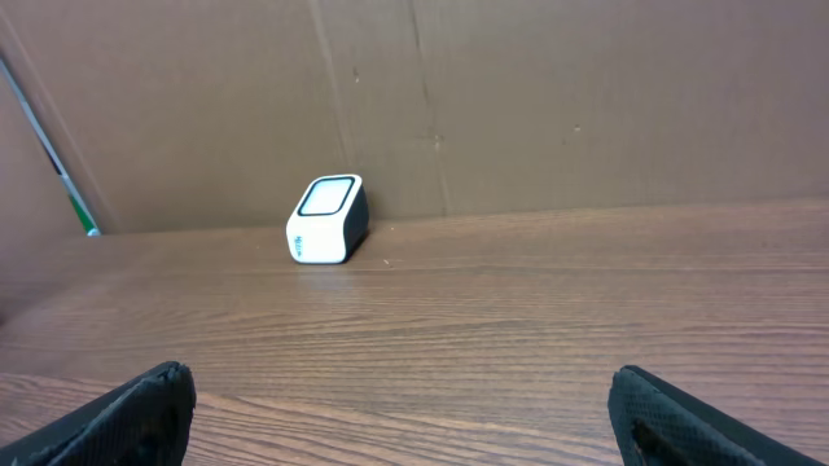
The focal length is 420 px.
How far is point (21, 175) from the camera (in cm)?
92.5
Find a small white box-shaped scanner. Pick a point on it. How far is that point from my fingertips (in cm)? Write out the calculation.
Where the fingertips would meet: pixel (409, 385), depth ≈ 9.5 cm
Small white box-shaped scanner: pixel (327, 228), depth ≈ 56.2 cm
Ahead = object depth − fingertip depth = 56.2 − 9.5 = 46.7 cm
Right of the fingertips ≈ -11.2 cm
Down from the fingertips ≈ -3.8 cm
Distance = √(ahead² + right² + down²) = √(46.7² + (-11.2)² + (-3.8)²) = 48.2 cm
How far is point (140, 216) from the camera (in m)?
0.917
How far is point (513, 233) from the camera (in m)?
0.568
